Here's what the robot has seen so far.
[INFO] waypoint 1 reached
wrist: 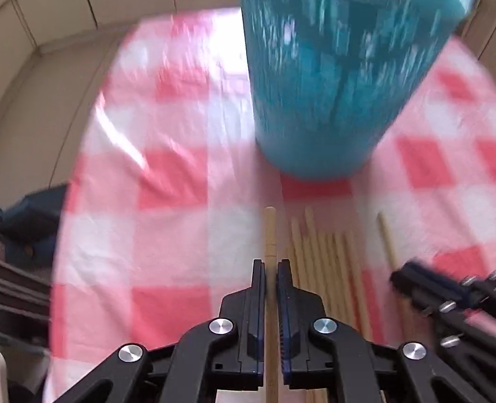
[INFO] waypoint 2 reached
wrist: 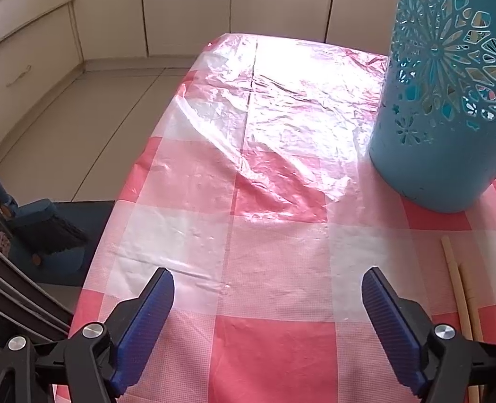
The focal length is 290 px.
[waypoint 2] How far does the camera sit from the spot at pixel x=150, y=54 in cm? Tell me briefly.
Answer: Roughly 110.8 cm from the viewpoint.
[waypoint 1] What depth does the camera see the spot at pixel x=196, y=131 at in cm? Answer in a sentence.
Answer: It's about 24.2 cm away.
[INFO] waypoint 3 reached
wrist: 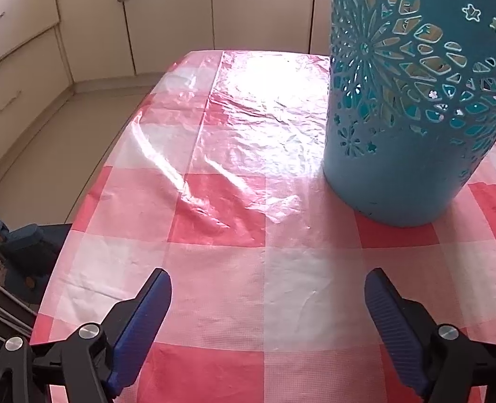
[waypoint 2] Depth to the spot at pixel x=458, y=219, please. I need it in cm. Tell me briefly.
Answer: About 16.3 cm from the camera.
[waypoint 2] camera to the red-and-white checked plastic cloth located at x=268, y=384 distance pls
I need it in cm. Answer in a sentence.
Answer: I'd estimate 10.3 cm.
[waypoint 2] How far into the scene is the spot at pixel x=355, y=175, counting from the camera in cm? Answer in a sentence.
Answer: The spot at pixel x=355, y=175 sits about 18.4 cm away.
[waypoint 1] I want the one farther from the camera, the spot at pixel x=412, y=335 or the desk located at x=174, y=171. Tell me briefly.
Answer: Probably the desk located at x=174, y=171.
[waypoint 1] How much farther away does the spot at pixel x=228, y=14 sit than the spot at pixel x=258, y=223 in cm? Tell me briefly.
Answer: Around 12.7 cm, I think.
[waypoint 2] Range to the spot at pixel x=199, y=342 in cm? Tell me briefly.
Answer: 11.4 cm or so.
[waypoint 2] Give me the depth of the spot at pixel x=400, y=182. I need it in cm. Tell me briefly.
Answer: 17.1 cm from the camera.
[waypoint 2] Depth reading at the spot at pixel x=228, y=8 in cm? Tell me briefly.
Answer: Roughly 91.6 cm from the viewpoint.
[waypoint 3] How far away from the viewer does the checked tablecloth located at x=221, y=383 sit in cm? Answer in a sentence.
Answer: It's 10.7 cm away.
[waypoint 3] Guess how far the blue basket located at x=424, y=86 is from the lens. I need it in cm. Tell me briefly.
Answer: Around 9.4 cm.
